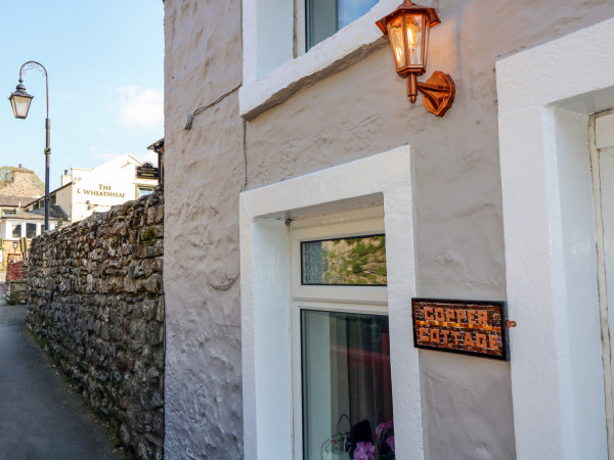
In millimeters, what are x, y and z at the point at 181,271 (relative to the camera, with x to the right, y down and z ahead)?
(-1002, 331, 3850)

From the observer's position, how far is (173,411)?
387 cm

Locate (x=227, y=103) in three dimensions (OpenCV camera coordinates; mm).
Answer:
(-559, -891, 3396)

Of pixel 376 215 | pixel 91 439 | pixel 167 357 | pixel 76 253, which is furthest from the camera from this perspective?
pixel 76 253

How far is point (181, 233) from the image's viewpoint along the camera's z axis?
3857 mm

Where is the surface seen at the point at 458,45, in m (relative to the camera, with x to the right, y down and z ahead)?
(0.61, -0.74, 1.94)

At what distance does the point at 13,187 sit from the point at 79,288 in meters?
41.5

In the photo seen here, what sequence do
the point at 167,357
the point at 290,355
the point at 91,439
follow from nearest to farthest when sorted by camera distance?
1. the point at 290,355
2. the point at 167,357
3. the point at 91,439

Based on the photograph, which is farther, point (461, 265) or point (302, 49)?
point (302, 49)

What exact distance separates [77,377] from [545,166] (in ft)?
21.8

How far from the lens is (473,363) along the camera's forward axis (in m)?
1.84

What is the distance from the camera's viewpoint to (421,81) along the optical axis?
82.7 inches

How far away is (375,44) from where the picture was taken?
227 cm

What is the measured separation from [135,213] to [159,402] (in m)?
1.77

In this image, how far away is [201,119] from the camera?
369 cm

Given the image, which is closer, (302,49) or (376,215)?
(376,215)

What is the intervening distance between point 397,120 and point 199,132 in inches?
78.0

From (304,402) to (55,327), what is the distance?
642 centimetres

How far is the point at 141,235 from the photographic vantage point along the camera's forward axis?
450 cm

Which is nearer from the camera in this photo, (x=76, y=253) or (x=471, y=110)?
(x=471, y=110)

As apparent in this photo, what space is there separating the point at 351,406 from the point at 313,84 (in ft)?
6.05

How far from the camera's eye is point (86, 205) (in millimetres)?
30172

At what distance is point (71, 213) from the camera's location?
29.7 metres
